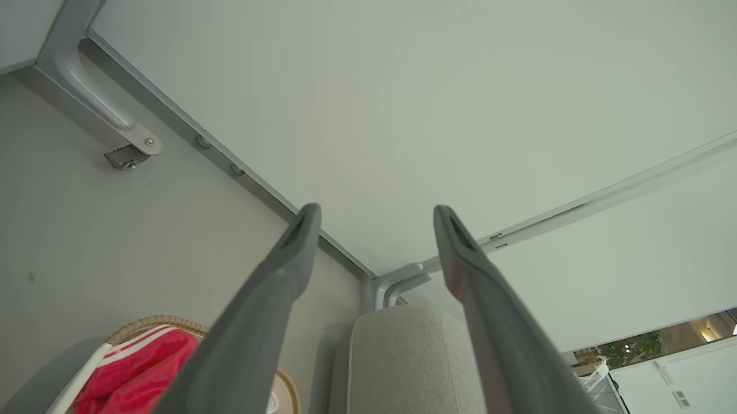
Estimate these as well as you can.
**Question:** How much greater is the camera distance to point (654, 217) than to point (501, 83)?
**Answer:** 229 millimeters.

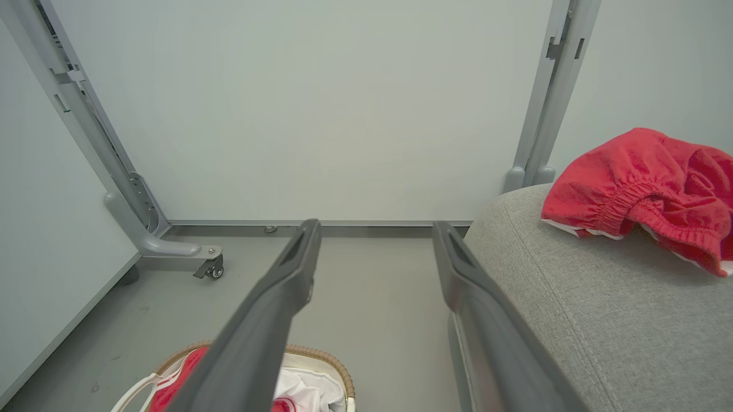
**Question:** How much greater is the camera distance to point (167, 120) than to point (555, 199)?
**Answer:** 350 millimeters.

